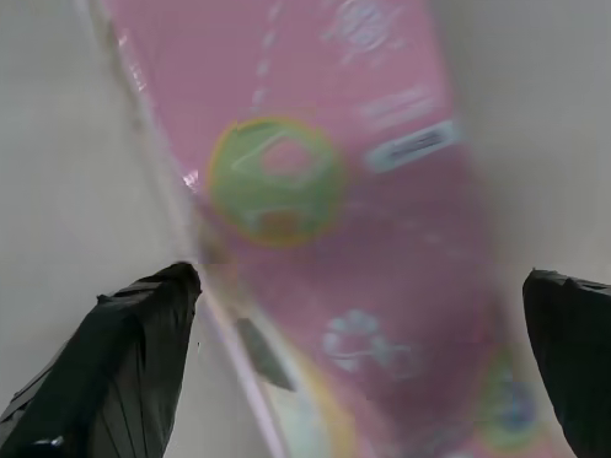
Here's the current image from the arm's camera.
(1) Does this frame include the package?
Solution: Yes
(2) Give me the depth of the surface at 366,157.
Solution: 3.4 inches
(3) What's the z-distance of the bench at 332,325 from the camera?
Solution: Bench not found
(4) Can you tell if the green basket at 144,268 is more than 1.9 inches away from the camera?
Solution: No green basket in this image
